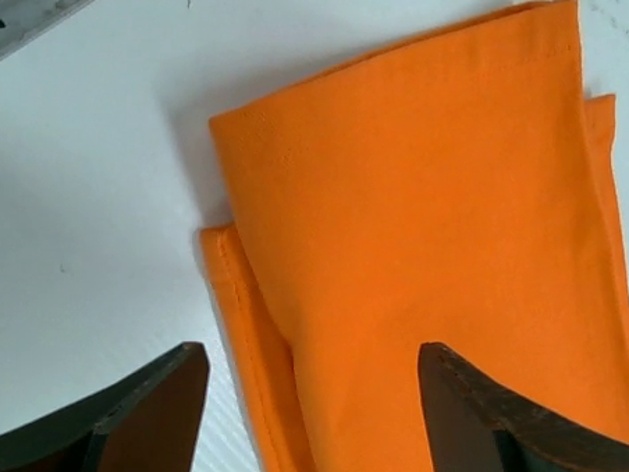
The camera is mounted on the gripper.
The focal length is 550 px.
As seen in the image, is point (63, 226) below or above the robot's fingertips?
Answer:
Point (63, 226) appears above the robot's fingertips in the image.
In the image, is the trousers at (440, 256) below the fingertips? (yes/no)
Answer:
No.
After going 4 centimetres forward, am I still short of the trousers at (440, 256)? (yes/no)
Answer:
Yes
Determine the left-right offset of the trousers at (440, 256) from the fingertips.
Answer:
5.4 centimetres to the right, roughly.
